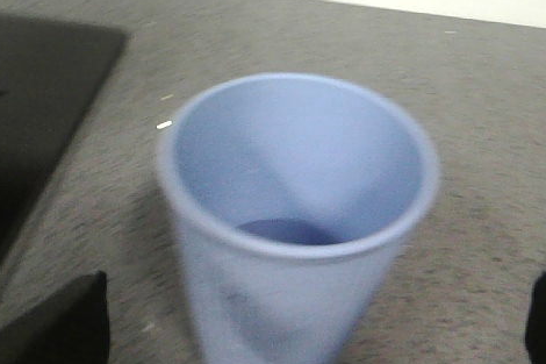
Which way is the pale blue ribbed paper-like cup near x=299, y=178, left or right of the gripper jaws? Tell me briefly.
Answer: left
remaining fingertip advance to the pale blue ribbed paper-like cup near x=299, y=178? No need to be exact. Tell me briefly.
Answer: Around 108 millimetres to go.
